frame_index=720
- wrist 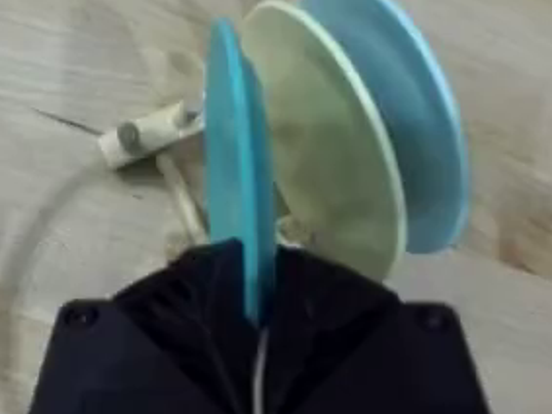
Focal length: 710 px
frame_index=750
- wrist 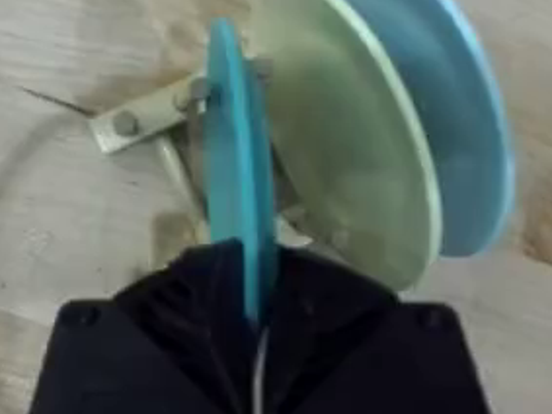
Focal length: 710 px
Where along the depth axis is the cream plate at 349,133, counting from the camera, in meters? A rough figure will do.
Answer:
0.23
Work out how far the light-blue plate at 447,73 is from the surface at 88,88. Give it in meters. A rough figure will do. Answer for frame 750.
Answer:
0.15
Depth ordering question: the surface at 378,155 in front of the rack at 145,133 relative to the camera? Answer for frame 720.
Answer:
yes
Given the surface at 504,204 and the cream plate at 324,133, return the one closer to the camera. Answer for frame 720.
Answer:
cream plate at 324,133
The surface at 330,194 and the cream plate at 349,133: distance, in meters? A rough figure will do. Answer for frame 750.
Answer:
0.04
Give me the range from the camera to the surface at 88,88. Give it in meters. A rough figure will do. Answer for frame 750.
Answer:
0.29
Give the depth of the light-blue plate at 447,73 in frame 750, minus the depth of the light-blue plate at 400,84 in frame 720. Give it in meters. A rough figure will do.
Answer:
-0.03
